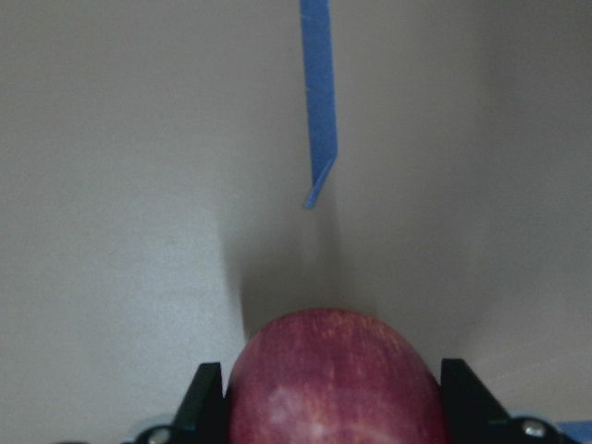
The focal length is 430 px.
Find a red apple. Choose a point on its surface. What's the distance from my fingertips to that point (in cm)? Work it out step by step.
Where the fingertips would meet: pixel (329, 376), depth ≈ 16.0 cm
Red apple: pixel (326, 375), depth ≈ 11.9 cm
Ahead = object depth - fingertip depth = 11.9 - 16.0 = -4.1 cm
Right of the fingertips ≈ -0.4 cm
Down from the fingertips ≈ -1.5 cm
Straight-line distance = √(ahead² + right² + down²) = √((-4.1)² + (-0.4)² + (-1.5)²) = 4.4 cm
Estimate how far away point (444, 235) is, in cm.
15.7
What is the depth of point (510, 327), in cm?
16.3
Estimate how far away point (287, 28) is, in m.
0.146
